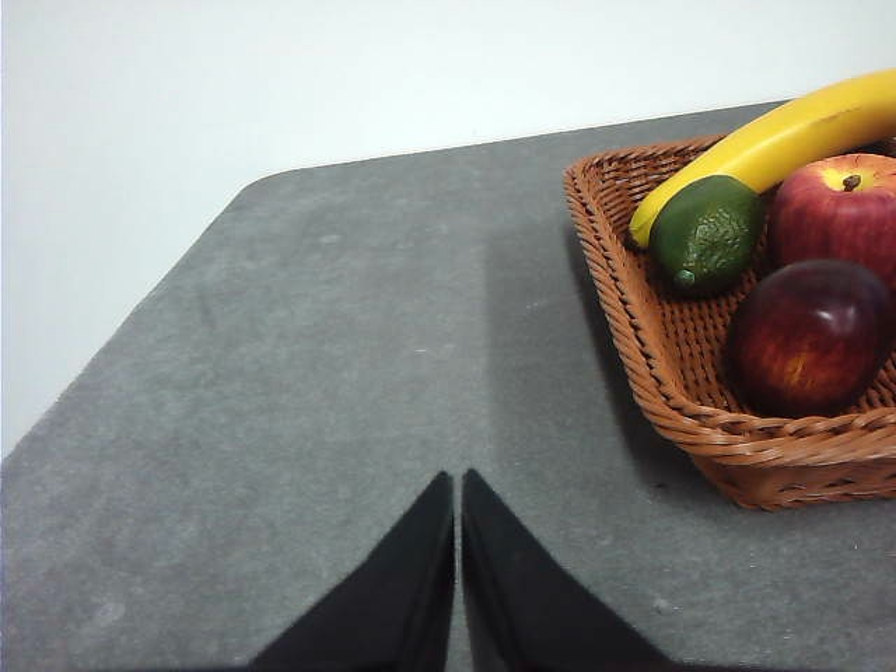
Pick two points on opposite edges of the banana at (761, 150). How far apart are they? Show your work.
True span ≈ 4.0 cm
Edges: (749, 122), (776, 182)
Span in pixels = √((776 − 749)² + (182 − 122)²) = 66 px
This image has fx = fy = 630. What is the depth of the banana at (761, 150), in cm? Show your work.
Depth = focal length × true span ÷ span in pixels = 630 × 4.0 ÷ 66 = 38.2 cm
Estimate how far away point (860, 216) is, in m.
0.291
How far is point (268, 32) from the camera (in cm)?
64.4
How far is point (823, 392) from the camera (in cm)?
24.8
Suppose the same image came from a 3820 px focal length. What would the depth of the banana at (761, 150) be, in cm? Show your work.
Depth = focal length × true span ÷ span in pixels = 3820 × 4.0 ÷ 66 = 231.5 cm
